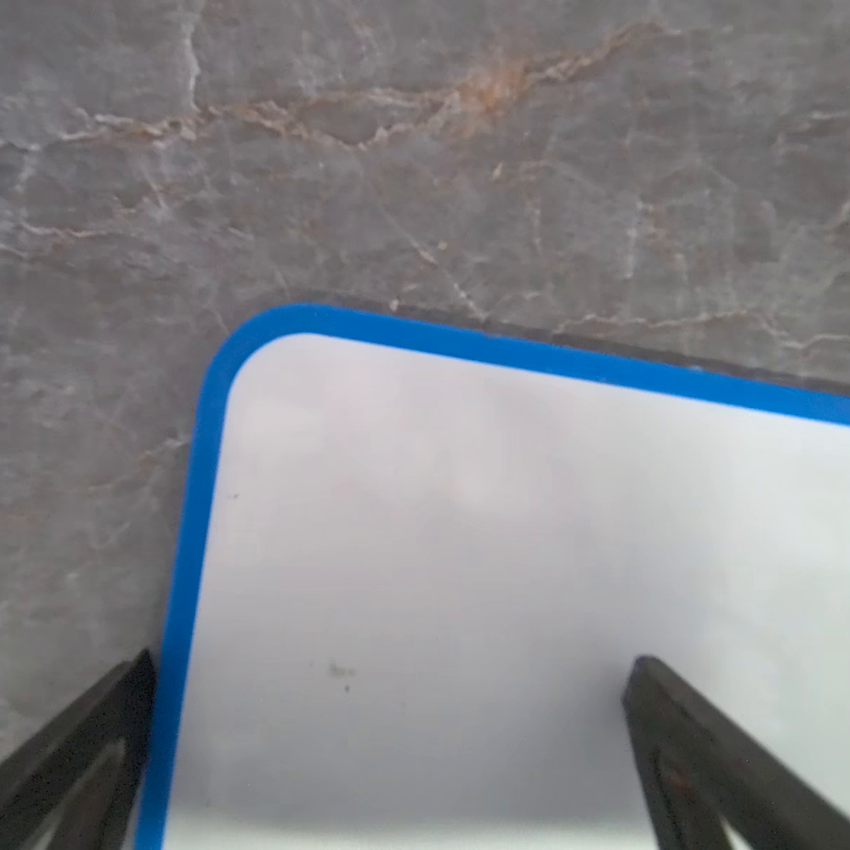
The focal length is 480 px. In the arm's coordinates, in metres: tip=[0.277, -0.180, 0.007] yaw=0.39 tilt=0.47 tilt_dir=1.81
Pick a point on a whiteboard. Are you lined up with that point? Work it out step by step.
Whiteboard: pixel (477, 515)
Spot straight below the gripper: (375, 679)
Error right in the picture ≈ 0.021 m
Error up in the picture ≈ 0.032 m
Picture right, in the arm's axes = (cos(yaw), sin(yaw)) = (cos(0.39), sin(0.39)) = (0.925, 0.380)
Picture up, in the arm's axes = (-sin(yaw), cos(yaw)) = (-0.380, 0.925)
Move = error right × picture right + error up × picture up = 0.021 × (0.925, 0.380) + 0.032 × (-0.380, 0.925) = (0.007, 0.038) m
Target = tip + move = (0.277, -0.180) + (0.007, 0.038) = (0.284, -0.142) m
Distance to move = √(0.007² + 0.038²) = 0.039 m
Lined up (within 0.02 m)? 0.039 ≥ 0.02, so no
